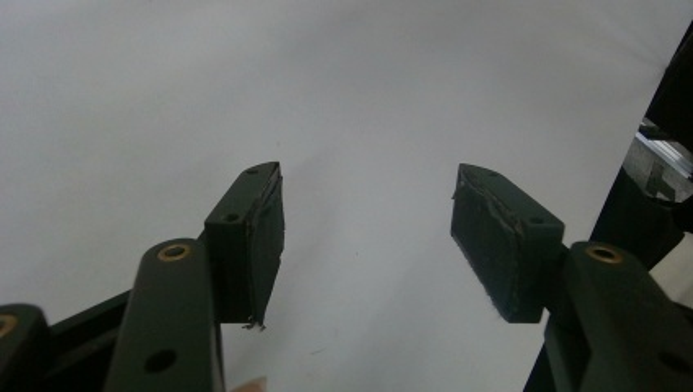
<question>Quick one: point x=442, y=51 or point x=172, y=136, which is farther out from the camera? Format: JSON</question>
<answer>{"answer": "point x=442, y=51"}</answer>
<question>Estimate how far from the lens point x=203, y=129 is. I need it in m. Format: JSON</question>
<answer>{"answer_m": 0.168}</answer>
<question>Depth estimate for point x=512, y=245, please. I need it in m. Format: JSON</question>
<answer>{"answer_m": 0.081}</answer>
<question>Determine whether point x=469, y=71 is located at a distance greater than 0.2 m from the camera. Format: JSON</question>
<answer>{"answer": true}</answer>
<question>how far between point x=72, y=144 and point x=469, y=71
I need it in m. Format: JSON</question>
<answer>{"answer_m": 0.236}</answer>
